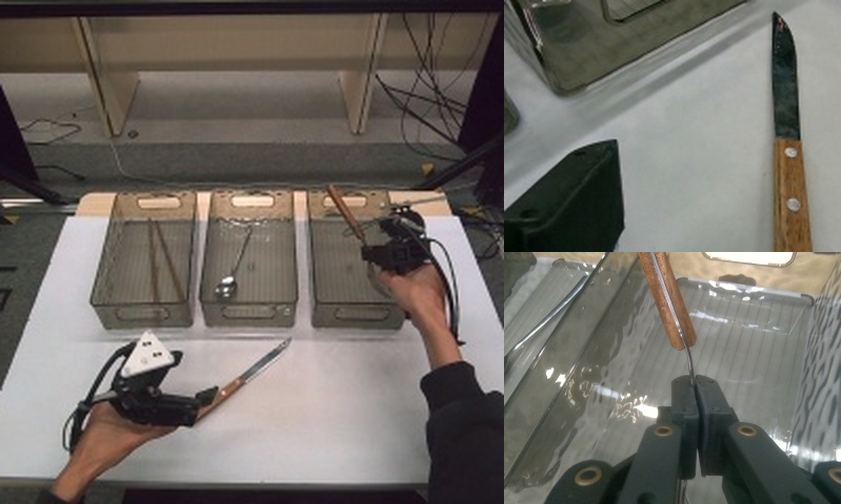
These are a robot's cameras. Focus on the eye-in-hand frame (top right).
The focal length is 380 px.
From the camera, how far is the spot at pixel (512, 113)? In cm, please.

I'd estimate 19 centimeters.

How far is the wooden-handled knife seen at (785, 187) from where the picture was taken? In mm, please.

The depth is 160 millimeters.

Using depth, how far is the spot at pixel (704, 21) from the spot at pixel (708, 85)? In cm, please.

Just about 5 centimeters.

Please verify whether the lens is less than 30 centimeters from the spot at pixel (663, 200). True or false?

true

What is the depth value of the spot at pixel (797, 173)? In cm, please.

The depth is 16 centimeters.

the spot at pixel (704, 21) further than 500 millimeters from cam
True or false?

false

